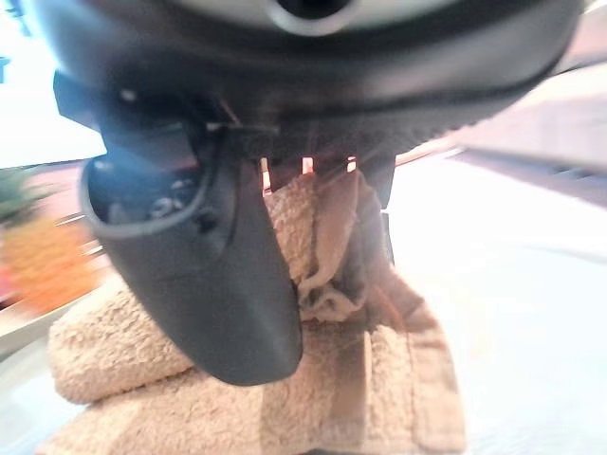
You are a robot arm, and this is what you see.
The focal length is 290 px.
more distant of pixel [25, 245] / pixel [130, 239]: pixel [25, 245]
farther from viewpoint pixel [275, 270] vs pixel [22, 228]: pixel [22, 228]
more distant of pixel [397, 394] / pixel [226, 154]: pixel [397, 394]
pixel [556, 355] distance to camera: 4 in
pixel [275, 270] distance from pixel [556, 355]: 5 in
